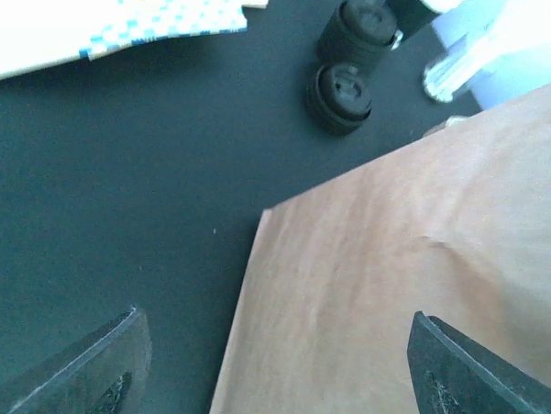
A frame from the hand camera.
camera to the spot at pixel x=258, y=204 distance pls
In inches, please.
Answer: 15.3 inches
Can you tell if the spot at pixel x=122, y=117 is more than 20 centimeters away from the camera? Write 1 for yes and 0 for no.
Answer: 1
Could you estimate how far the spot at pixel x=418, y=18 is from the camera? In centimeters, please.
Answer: 52.1 centimeters
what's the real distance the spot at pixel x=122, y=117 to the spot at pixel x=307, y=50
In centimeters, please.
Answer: 27.3 centimeters
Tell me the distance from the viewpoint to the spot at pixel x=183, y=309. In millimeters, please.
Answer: 323 millimeters
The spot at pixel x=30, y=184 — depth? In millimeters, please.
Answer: 298 millimeters
